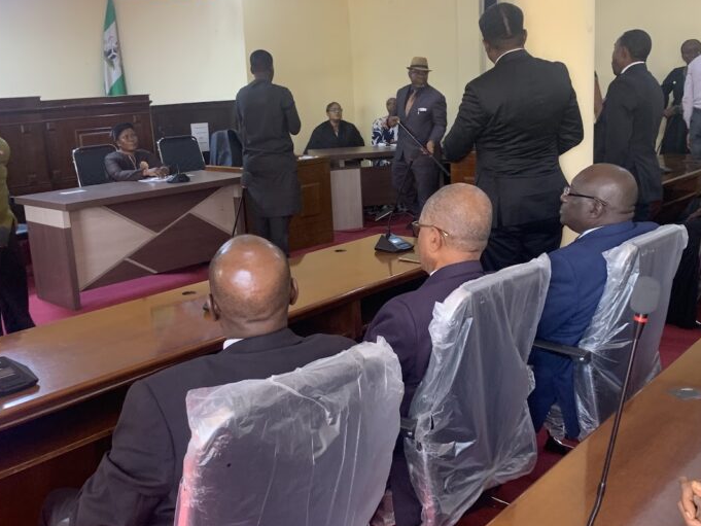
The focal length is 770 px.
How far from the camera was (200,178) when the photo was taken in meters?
5.59

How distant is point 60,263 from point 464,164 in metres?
3.00

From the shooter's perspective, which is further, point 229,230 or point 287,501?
point 229,230

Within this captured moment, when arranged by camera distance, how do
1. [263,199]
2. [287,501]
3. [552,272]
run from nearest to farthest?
1. [287,501]
2. [552,272]
3. [263,199]

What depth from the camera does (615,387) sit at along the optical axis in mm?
2185

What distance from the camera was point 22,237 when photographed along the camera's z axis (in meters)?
5.41

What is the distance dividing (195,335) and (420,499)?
82 cm

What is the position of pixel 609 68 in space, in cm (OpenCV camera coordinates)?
(254, -191, 735)

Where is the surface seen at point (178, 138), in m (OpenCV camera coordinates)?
(-1.35, -0.98, 6.11)

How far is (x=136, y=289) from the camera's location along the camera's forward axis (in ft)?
17.4

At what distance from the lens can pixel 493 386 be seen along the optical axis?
1811 millimetres

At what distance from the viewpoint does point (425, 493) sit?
70.9 inches

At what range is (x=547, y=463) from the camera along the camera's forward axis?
265cm

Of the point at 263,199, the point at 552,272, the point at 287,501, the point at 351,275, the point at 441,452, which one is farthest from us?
the point at 263,199

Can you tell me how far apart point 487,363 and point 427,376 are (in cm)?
16

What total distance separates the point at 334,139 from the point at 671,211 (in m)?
3.95

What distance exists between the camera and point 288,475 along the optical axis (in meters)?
1.20

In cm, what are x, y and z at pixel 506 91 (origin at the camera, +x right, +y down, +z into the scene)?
(60, -66, 291)

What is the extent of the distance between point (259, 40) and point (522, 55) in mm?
5781

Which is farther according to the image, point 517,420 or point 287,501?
point 517,420

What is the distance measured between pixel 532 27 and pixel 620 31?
4.20 m

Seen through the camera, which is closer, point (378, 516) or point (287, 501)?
point (287, 501)

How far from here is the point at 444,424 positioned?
174 centimetres
